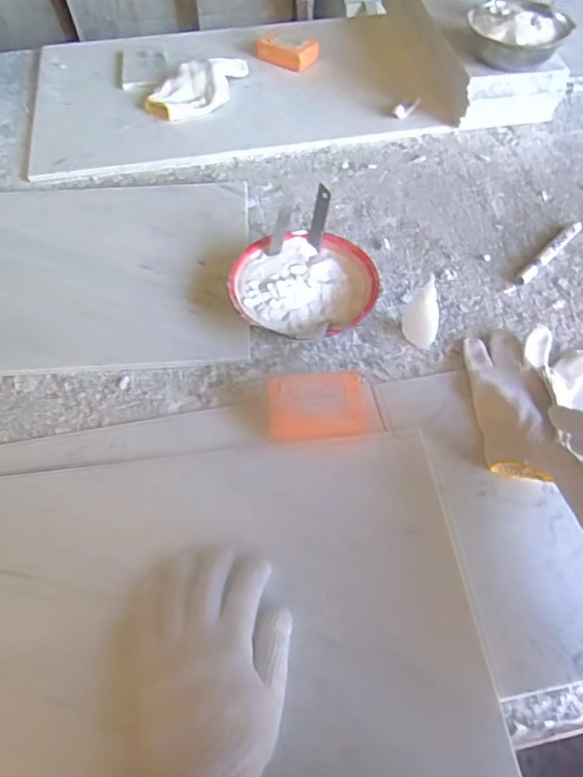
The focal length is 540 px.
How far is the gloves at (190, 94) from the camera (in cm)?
87.2
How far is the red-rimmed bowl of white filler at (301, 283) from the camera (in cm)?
63.7
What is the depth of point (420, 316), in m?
0.579
